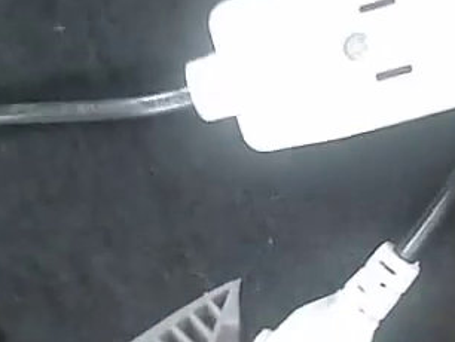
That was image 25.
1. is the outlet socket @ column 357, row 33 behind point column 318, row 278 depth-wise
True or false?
false
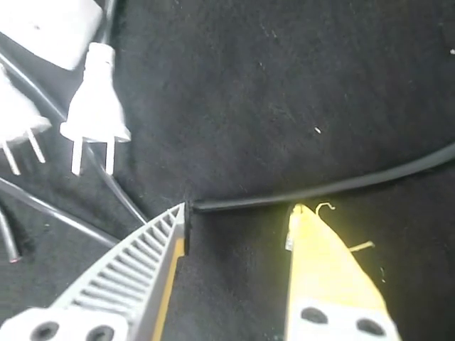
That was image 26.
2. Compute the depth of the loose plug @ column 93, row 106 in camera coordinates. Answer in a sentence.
The depth of the loose plug @ column 93, row 106 is 12.4 centimetres.
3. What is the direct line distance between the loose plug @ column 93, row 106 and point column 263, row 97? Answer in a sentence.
Point column 263, row 97 lies at a distance from the loose plug @ column 93, row 106 of about 6.5 centimetres.
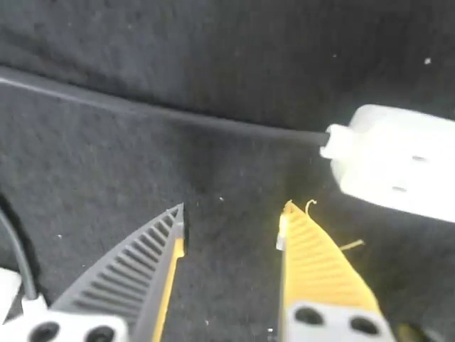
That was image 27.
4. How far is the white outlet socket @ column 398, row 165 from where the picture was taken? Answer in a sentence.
The white outlet socket @ column 398, row 165 appears at a camera distance of 10.0 centimetres.
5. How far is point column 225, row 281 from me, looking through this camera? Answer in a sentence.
The distance between the lens and point column 225, row 281 is 16.1 centimetres.
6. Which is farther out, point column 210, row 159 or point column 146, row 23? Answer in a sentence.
Between point column 210, row 159 and point column 146, row 23, the greater distance from the camera belongs to point column 210, row 159.
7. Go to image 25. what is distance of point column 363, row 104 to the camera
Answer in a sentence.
The estimated depth of point column 363, row 104 from the camera is 11.4 centimetres.
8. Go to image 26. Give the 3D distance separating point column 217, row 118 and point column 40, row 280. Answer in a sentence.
Between point column 217, row 118 and point column 40, row 280, the distance is 10.7 centimetres.
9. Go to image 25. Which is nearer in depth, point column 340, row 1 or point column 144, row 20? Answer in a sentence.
Comparing how far point column 340, row 1 and point column 144, row 20 are from the camera, the nearer is point column 340, row 1.
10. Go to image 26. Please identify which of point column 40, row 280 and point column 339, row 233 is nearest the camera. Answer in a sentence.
Of point column 40, row 280 and point column 339, row 233, the shallower in depth is point column 339, row 233.
